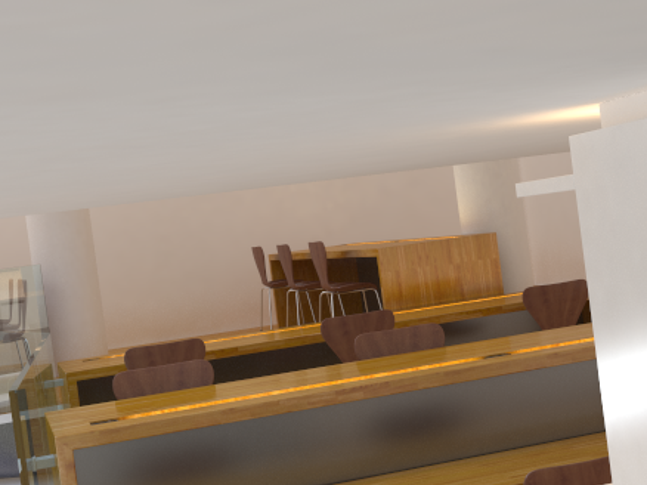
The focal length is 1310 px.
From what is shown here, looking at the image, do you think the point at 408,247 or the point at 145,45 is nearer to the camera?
the point at 145,45

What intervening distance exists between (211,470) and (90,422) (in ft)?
1.50

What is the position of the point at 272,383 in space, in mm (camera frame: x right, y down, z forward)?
(-185, 517, 4832)

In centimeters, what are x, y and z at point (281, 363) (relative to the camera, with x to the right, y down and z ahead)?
(-24, 69, 754)

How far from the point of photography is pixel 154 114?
2.84 feet

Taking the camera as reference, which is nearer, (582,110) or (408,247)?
(582,110)

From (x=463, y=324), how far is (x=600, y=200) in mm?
6602

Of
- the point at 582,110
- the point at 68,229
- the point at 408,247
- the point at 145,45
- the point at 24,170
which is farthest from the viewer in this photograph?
the point at 68,229

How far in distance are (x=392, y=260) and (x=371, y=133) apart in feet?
21.2

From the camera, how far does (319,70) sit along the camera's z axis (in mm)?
733

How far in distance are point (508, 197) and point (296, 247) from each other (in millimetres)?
3301

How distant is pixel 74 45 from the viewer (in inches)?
21.5

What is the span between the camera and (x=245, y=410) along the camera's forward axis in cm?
433

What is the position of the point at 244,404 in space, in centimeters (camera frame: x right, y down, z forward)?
(-26, 53, 435)

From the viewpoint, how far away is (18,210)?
2.11m

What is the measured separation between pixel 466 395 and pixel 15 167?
349cm

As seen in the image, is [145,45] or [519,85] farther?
[519,85]

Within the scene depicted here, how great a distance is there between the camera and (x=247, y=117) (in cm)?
97

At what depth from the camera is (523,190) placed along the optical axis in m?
1.44

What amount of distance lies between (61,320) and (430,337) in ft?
13.9

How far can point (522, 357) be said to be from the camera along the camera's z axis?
15.1 feet

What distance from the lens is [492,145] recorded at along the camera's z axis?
1916 millimetres

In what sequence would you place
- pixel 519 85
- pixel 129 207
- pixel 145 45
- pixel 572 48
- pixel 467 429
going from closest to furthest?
pixel 145 45
pixel 572 48
pixel 519 85
pixel 467 429
pixel 129 207
